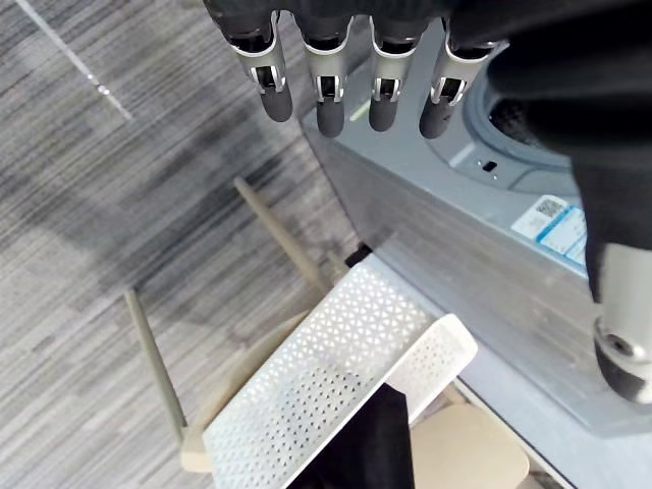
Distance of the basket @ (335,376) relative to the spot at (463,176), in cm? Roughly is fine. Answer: approx 32 cm
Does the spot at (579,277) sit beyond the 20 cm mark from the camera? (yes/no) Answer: yes
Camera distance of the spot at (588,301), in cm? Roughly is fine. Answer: Somewhere near 39 cm.
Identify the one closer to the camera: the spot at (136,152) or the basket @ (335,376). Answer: The basket @ (335,376) is nearer.
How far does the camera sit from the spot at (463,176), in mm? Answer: Its depth is about 446 mm.
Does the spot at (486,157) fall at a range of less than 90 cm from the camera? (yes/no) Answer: yes
